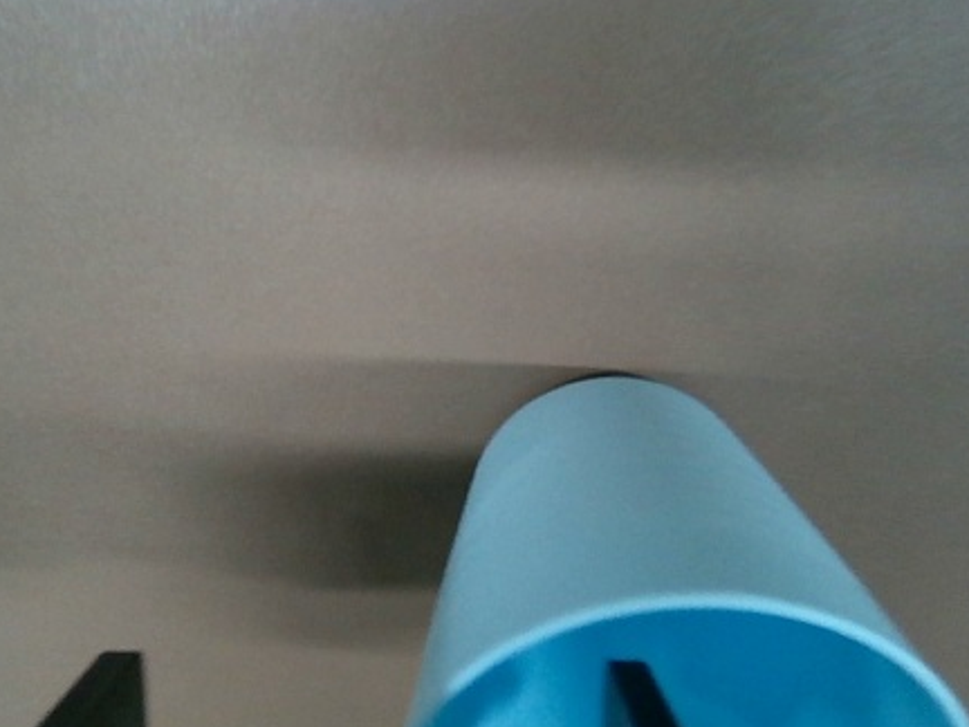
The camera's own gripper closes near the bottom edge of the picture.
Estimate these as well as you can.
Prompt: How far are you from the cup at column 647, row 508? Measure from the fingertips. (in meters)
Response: Distance is 0.07 meters.

